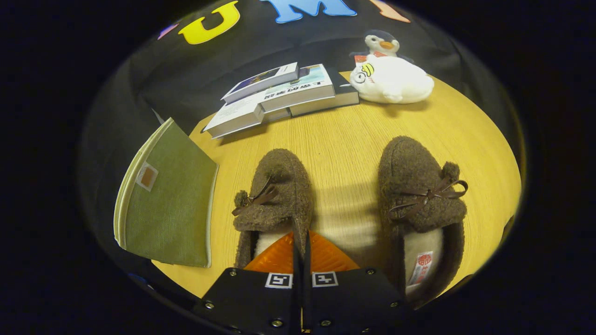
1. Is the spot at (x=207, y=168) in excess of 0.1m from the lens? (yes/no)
Yes.
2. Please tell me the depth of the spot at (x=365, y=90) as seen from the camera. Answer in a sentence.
The depth is 0.252m.
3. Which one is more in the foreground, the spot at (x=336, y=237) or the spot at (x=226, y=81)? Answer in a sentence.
The nearer one is the spot at (x=336, y=237).
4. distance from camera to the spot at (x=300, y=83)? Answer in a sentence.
The spot at (x=300, y=83) sits about 0.292m away.
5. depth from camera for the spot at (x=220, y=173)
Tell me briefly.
Roughly 0.303m.
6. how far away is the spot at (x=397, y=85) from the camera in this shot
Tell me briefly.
Maybe 0.201m.
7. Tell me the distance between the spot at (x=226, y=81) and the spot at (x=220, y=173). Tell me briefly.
~0.555m
